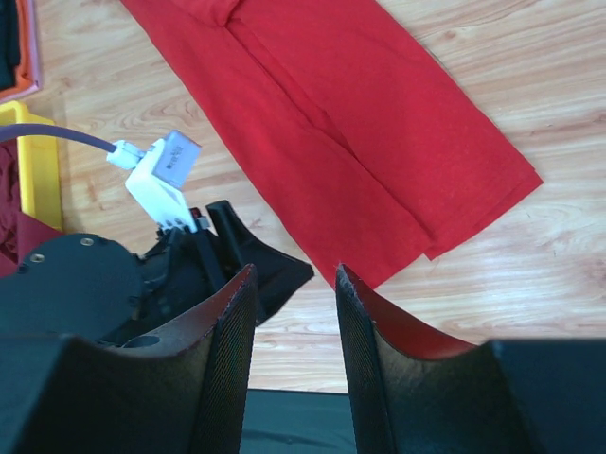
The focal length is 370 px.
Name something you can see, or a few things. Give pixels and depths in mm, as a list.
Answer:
- white plug [163, 174]: 255 mm

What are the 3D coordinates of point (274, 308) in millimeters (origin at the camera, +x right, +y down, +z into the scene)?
(-20, 68, 301)

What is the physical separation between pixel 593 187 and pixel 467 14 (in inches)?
8.05

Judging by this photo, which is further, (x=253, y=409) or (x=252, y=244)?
(x=253, y=409)

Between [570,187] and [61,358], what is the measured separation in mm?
406

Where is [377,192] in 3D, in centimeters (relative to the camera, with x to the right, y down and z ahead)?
(8.4, -3.5, 39.5)

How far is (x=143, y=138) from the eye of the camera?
1.685ft

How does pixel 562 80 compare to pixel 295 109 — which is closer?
pixel 562 80

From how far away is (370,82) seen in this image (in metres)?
0.396

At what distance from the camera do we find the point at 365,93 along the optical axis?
0.398 meters

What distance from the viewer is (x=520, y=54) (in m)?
0.345

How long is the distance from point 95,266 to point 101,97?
18.30 inches

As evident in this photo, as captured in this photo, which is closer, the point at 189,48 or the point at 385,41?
the point at 385,41

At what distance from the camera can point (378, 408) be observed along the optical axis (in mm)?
72

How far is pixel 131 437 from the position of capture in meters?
0.047

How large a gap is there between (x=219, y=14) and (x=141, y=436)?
498 millimetres

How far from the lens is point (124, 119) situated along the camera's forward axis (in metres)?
0.527

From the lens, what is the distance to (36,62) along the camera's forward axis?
58.3 cm
